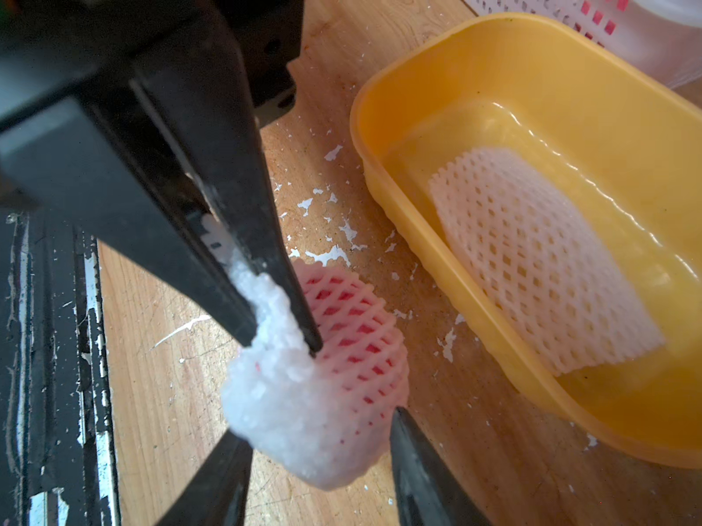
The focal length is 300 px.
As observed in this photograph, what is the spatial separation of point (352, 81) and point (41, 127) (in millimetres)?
294

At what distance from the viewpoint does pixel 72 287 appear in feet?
0.768

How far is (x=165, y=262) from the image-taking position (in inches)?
2.69

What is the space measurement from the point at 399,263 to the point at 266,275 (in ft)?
0.520

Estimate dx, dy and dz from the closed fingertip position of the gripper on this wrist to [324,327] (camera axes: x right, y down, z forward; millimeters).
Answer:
(-1, -28, 6)

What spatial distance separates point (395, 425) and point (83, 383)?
0.250m

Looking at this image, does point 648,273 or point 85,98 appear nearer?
point 85,98

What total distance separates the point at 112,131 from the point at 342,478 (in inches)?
4.08

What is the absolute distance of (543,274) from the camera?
16.9 cm

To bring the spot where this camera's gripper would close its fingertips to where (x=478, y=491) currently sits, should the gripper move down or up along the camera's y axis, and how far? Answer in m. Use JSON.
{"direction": "down", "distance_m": 0.073}

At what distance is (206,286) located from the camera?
0.243ft

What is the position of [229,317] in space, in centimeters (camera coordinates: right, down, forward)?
(-3.5, 1.4, 8.0)

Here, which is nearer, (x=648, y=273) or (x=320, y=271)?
(x=320, y=271)

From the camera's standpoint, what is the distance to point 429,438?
188 mm

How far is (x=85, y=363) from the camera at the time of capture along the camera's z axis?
21.3cm

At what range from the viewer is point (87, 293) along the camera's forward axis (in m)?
0.231

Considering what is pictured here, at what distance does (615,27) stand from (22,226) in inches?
19.38

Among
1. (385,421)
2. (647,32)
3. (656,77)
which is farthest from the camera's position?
(656,77)

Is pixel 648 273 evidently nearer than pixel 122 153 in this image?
No

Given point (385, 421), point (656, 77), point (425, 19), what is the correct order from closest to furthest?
point (385, 421) < point (656, 77) < point (425, 19)

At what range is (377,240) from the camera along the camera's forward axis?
0.768ft

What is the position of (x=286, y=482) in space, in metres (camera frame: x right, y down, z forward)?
(-0.041, 0.126, 0.182)

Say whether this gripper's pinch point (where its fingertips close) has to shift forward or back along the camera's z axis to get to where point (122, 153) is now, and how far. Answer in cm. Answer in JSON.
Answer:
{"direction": "back", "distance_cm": 4.0}

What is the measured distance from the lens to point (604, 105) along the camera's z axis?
0.686 feet

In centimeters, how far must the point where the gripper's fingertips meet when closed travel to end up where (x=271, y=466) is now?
12.2

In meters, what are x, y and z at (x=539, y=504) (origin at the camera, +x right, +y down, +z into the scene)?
(0.102, 0.124, 0.177)

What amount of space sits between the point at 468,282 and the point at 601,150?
0.533ft
